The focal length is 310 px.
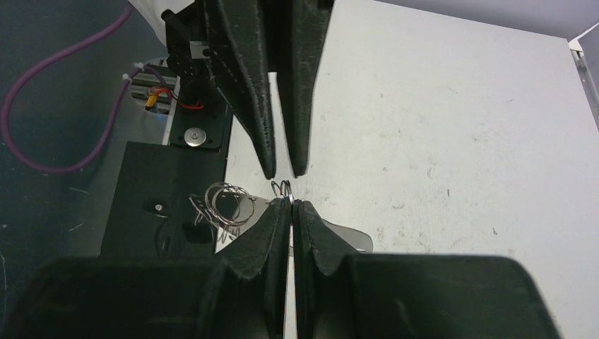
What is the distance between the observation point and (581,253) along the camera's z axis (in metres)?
0.493

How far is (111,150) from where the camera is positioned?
406mm

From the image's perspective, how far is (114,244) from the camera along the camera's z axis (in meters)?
0.363

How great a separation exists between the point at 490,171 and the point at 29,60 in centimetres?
72.8

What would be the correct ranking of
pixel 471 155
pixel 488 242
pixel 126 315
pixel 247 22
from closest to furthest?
pixel 126 315 < pixel 247 22 < pixel 488 242 < pixel 471 155

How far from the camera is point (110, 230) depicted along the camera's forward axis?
0.369 metres

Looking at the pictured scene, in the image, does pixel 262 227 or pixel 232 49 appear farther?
pixel 232 49

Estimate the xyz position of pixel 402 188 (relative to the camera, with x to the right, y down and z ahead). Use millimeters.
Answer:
(161, 29, 471)

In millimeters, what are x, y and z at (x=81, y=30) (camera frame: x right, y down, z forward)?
(-328, -211, 460)

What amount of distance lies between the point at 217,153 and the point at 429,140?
1.130 ft

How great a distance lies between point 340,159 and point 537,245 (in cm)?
34.4

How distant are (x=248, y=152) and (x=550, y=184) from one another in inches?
20.66

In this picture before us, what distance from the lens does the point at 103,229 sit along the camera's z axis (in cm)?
37.1

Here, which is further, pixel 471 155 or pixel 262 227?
pixel 471 155

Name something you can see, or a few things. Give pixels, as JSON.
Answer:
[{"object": "ring", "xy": [286, 188]}]

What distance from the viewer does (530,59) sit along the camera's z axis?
0.638 m

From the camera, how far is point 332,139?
18.78 inches

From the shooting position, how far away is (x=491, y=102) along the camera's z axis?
572 mm
